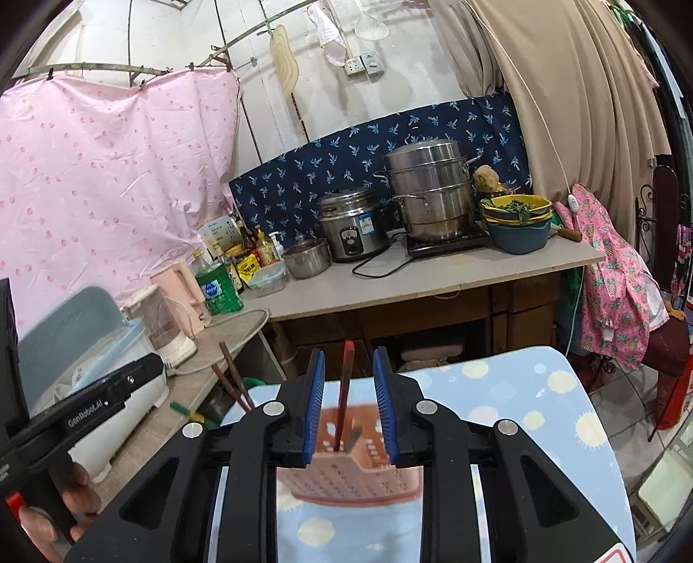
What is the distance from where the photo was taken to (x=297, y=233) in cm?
137.6

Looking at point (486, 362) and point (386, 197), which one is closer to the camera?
point (486, 362)

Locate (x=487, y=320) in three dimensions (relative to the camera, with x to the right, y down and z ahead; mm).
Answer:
(477, 128, 817)

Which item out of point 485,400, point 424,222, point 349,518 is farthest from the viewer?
point 424,222

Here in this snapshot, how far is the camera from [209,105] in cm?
99.2

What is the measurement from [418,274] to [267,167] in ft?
2.99

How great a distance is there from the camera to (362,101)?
1.08m

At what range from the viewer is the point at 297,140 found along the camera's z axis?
1.21m

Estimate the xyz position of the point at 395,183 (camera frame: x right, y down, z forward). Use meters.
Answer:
(0.160, -0.325, 0.837)

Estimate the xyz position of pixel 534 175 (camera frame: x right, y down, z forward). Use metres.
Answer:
(0.761, -0.438, 0.836)

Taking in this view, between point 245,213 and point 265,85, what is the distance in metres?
0.72

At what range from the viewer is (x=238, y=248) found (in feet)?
3.98

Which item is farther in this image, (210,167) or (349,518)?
(210,167)

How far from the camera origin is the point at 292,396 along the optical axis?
0.285ft

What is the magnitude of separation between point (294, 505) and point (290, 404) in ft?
1.11

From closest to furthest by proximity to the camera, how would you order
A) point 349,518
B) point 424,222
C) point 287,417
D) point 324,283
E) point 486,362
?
1. point 287,417
2. point 349,518
3. point 486,362
4. point 424,222
5. point 324,283

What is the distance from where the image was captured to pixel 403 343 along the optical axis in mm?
1177

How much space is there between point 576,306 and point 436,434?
0.98 meters

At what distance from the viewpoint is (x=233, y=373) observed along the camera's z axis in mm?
290

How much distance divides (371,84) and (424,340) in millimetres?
1243

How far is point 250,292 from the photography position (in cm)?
109.1

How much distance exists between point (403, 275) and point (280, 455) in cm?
76.0
